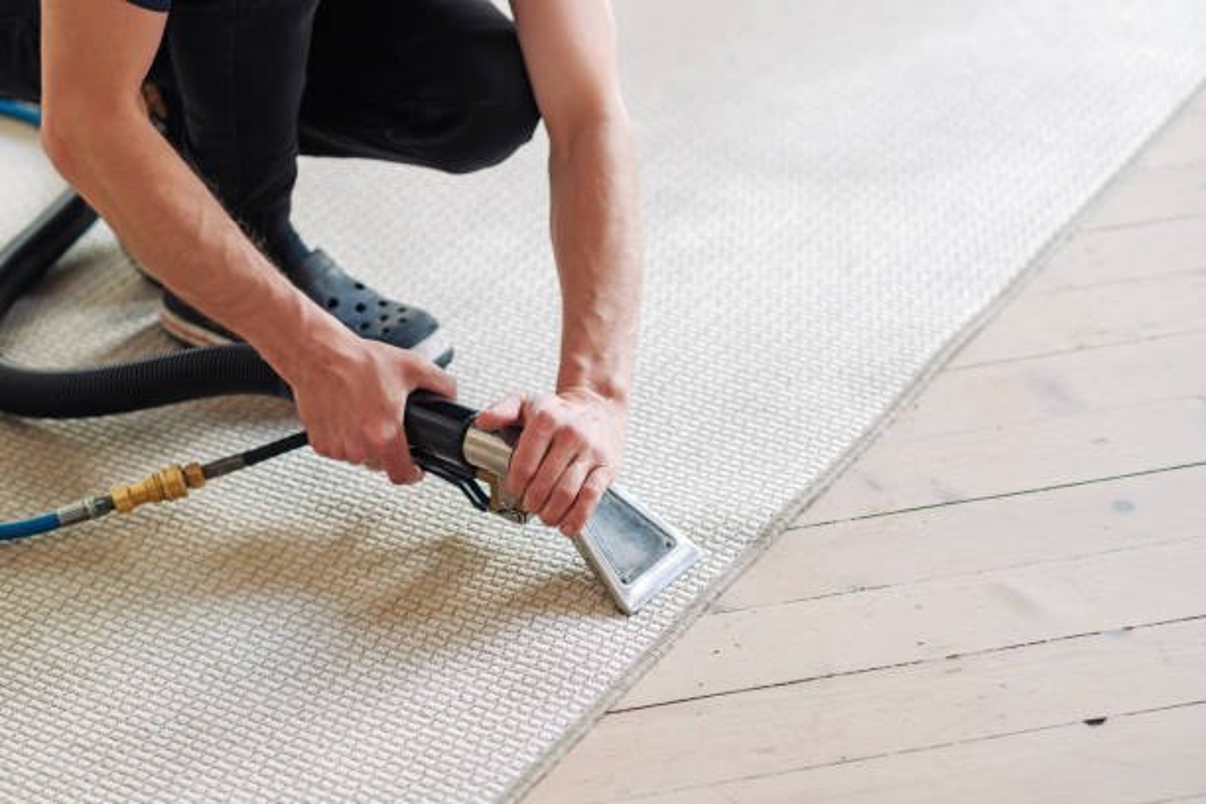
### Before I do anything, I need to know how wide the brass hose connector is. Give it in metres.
0.02 metres

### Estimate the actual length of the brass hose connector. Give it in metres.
0.07 metres

